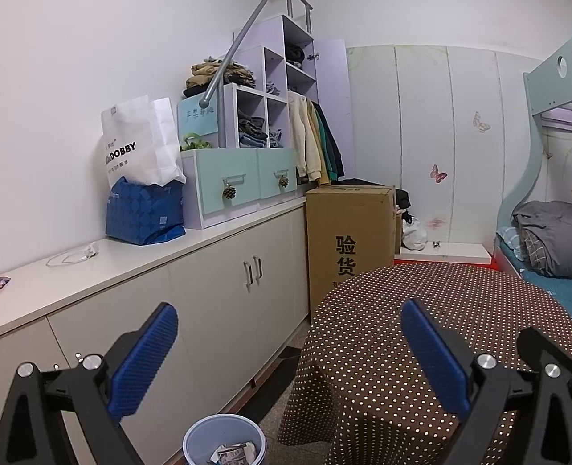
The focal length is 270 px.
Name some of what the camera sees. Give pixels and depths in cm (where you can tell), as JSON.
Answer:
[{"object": "clear plastic scrap", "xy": [72, 256]}, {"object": "pale blue trash bin", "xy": [226, 459]}, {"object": "blue bag", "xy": [143, 205], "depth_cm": 79.8}, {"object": "brown dotted cloth", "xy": [477, 313], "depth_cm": 42.4}, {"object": "tall cardboard box", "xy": [348, 236], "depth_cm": 137.4}, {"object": "white countertop", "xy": [76, 281], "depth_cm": 52.5}]

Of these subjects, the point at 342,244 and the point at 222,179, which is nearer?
the point at 222,179

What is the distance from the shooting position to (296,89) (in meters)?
1.885

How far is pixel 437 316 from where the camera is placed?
449 millimetres

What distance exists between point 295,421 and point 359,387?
236 millimetres

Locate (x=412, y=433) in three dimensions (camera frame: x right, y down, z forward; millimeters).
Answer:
(143, 230, 225)

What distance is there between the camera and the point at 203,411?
83.2cm

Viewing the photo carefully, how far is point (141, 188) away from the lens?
790 mm

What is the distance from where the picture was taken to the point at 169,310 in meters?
0.106

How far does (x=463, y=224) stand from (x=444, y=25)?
150.0 centimetres

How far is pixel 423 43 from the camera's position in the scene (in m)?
1.450

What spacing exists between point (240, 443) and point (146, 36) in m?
1.738

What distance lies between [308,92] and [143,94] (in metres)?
1.258

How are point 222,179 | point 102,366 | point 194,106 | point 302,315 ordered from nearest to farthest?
point 102,366
point 222,179
point 194,106
point 302,315

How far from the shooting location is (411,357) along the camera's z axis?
13.96 inches

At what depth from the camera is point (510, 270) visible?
1.208 meters

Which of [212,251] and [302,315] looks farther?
[302,315]

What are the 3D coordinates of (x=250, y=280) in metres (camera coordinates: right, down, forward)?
(-0.139, 0.185, 1.051)
